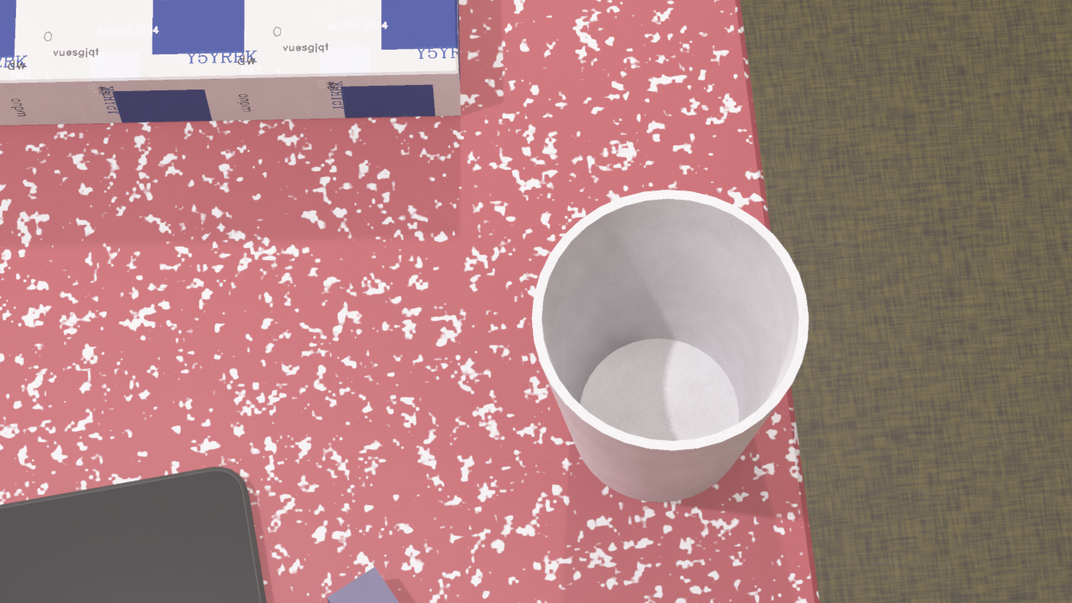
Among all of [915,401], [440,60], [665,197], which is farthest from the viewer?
[915,401]

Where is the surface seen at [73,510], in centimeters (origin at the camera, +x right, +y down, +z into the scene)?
(-15.4, 7.0, 105.2)

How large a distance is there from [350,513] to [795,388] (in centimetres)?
101.8

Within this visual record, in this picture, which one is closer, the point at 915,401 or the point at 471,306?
the point at 471,306

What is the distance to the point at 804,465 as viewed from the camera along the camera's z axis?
6.671 feet

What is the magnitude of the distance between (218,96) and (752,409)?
21.5 centimetres

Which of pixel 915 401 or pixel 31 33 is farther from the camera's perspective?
pixel 915 401

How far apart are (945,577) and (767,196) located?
0.925 feet

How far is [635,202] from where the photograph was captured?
0.99 meters

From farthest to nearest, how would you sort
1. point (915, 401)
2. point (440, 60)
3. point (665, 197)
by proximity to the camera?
point (915, 401) > point (440, 60) > point (665, 197)

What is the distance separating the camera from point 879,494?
2.03m

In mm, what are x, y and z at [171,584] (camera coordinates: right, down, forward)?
(-121, 93, 1044)

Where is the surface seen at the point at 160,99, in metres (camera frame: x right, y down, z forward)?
(-0.130, -0.070, 1.090)

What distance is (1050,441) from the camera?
6.688 feet

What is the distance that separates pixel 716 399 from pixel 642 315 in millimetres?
39

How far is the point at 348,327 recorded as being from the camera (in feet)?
3.55

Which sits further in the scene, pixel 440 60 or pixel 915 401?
pixel 915 401

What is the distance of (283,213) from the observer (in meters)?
1.10

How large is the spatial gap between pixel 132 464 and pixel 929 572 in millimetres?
1025

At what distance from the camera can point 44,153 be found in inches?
43.51

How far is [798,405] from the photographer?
2.05 metres

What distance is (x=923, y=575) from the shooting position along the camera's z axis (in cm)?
200.8

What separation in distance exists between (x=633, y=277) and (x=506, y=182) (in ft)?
0.28
